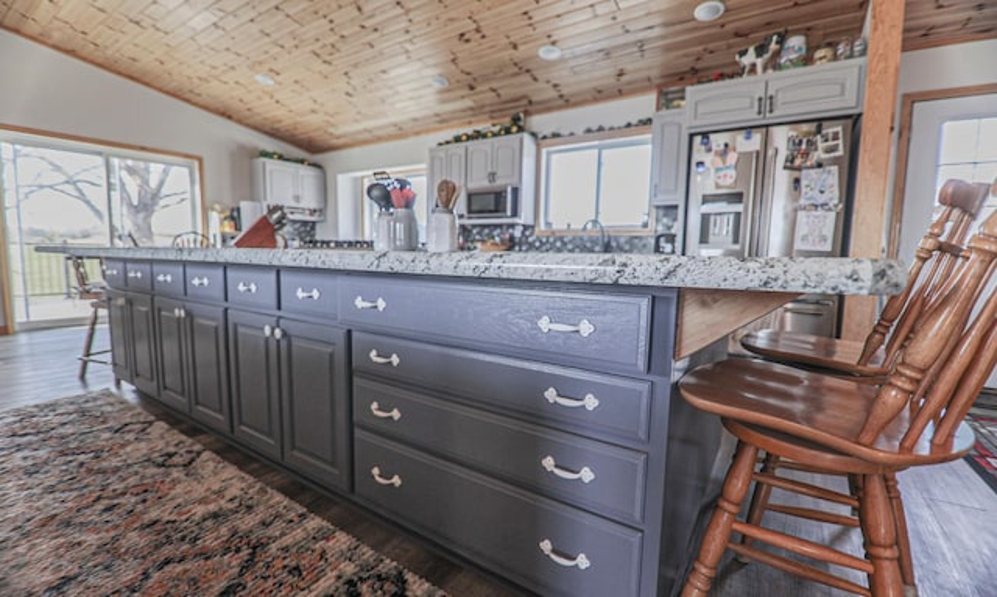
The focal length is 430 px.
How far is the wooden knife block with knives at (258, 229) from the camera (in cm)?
208.3
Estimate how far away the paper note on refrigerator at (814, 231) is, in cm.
272.5
